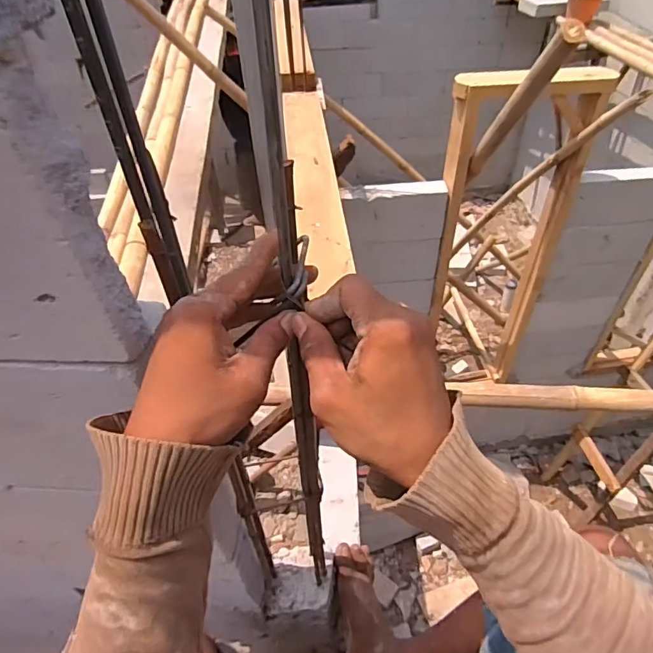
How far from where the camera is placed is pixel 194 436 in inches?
10.91

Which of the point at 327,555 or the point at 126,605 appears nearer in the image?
the point at 126,605

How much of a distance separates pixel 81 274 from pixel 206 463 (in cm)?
13.3

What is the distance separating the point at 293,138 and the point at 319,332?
96.0cm

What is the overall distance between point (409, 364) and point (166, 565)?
177 mm

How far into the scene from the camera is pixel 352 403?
26.7cm

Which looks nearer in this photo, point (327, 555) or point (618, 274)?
point (327, 555)

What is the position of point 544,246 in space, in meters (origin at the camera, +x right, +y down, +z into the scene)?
(0.862, -0.317, 1.857)

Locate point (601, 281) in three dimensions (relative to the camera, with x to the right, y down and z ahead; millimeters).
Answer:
(1180, -195, 1998)

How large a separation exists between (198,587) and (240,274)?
19.7cm

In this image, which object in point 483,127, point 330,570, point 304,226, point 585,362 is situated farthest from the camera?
point 585,362

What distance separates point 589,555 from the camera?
296 mm

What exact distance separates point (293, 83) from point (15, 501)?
124.5 cm

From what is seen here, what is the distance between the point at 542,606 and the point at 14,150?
1.207 feet

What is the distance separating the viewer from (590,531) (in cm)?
58.6

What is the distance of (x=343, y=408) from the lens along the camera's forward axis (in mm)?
268

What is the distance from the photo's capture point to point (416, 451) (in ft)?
0.86

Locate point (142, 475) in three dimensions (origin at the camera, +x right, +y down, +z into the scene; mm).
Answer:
(-96, 79, 271)

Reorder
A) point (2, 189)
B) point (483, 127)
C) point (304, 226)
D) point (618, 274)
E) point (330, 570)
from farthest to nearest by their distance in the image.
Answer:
point (618, 274) → point (483, 127) → point (304, 226) → point (330, 570) → point (2, 189)

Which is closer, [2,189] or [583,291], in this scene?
[2,189]

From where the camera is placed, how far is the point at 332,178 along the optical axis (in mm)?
1024

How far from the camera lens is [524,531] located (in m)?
0.27

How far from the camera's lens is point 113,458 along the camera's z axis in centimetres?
27.8
